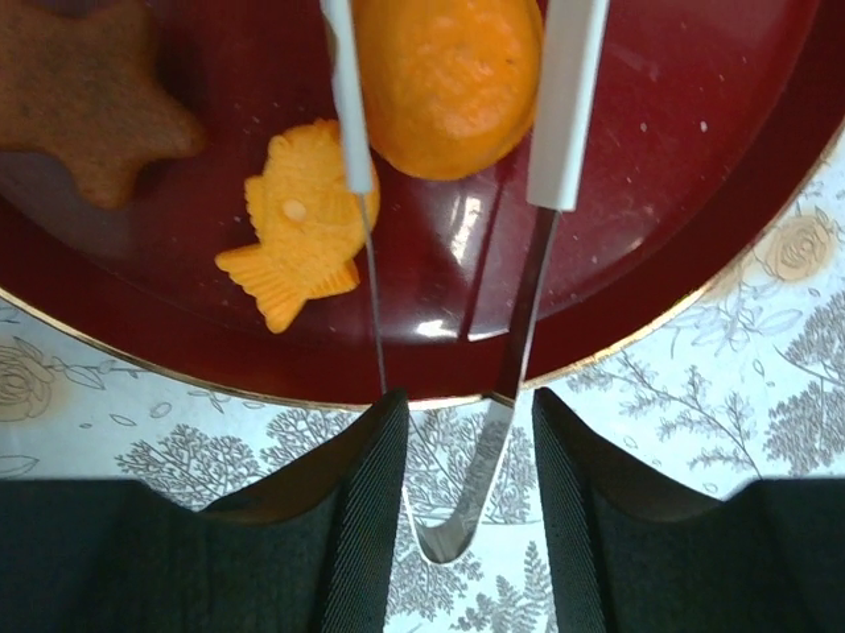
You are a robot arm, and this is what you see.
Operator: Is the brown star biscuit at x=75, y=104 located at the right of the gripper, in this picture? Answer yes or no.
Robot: no
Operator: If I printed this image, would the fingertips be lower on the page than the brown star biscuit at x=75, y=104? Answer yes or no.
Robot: yes
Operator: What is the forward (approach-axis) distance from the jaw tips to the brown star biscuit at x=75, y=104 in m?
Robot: 0.045 metres
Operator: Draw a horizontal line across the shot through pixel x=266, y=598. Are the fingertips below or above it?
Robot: above
